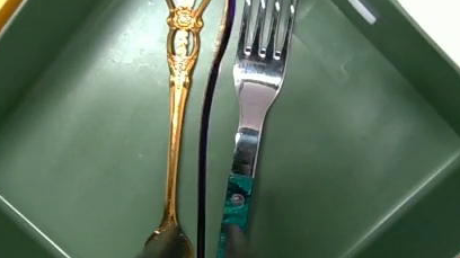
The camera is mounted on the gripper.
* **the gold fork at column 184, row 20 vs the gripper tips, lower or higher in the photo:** higher
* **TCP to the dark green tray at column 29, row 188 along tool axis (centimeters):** 6.6
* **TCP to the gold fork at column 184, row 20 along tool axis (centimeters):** 11.0
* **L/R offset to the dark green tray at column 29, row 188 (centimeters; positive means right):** -9.7
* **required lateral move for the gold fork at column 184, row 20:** left
